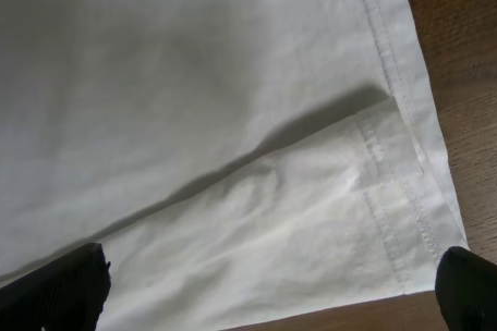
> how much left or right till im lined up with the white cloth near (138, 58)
Something like 8 cm to the left.
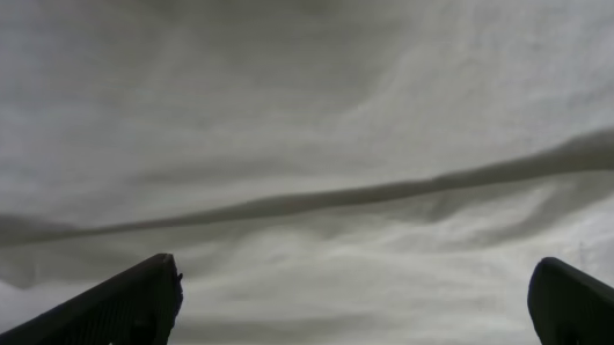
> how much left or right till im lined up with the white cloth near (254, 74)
Something like 5 cm to the left.
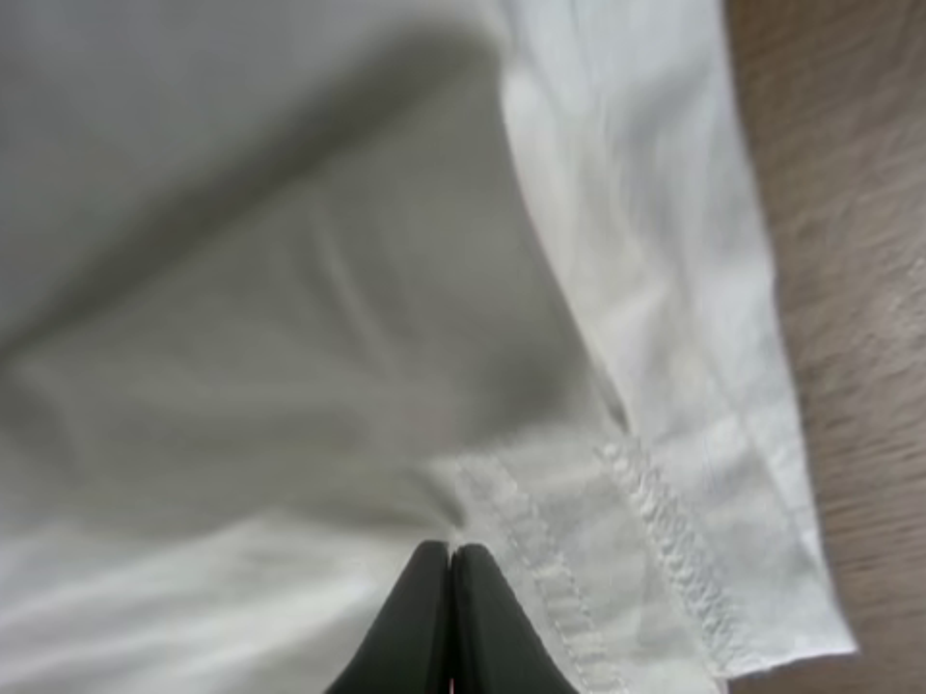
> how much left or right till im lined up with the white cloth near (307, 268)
Something like 2 cm to the left.
